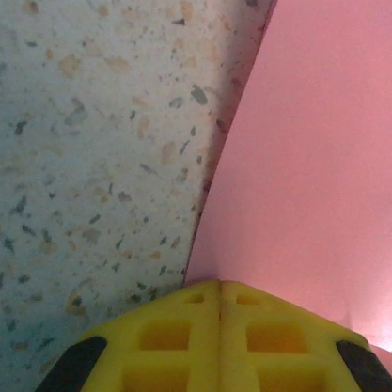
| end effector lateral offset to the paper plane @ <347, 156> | 3.8 cm right |
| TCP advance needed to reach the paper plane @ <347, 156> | 3.3 cm |
